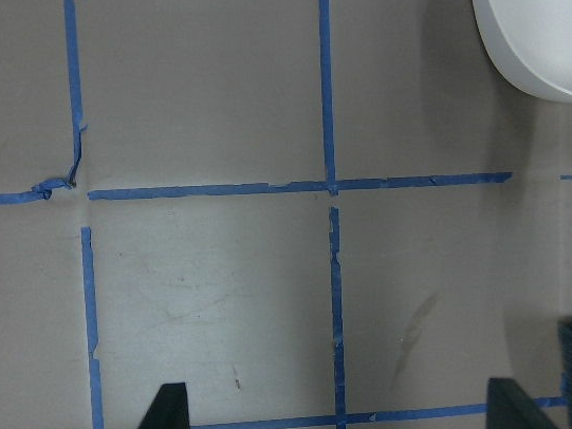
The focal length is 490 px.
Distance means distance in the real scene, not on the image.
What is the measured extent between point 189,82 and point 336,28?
0.152 m

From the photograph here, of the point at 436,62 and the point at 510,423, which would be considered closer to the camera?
the point at 510,423

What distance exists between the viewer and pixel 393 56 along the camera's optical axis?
1.584ft

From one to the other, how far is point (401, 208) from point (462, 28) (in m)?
0.189

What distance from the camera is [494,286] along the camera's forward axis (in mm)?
499

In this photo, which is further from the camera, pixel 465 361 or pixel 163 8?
pixel 465 361

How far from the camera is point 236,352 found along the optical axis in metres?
0.489

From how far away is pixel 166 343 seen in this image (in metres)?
0.485

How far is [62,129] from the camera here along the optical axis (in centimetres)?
47.0

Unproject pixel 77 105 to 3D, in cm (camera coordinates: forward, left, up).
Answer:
(47.0, 19.7, 10.4)

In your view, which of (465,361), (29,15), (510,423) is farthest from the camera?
(465,361)

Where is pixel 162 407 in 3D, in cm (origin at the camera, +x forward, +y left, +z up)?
(12.9, 3.3, -5.1)

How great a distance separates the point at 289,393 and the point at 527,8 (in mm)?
453

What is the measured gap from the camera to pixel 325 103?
0.481m

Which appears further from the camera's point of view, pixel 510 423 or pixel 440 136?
pixel 440 136

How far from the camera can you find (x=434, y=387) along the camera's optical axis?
19.71 inches

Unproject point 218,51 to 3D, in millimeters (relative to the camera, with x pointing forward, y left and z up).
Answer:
(474, 65, 157)

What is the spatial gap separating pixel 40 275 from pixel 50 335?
0.060 metres

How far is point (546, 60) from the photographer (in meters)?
0.489

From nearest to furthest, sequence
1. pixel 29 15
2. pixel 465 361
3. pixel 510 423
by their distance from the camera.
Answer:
1. pixel 510 423
2. pixel 29 15
3. pixel 465 361

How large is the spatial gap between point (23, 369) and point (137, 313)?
0.400 feet

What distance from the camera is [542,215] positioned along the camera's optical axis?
1.635 ft

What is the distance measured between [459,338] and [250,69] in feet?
1.127
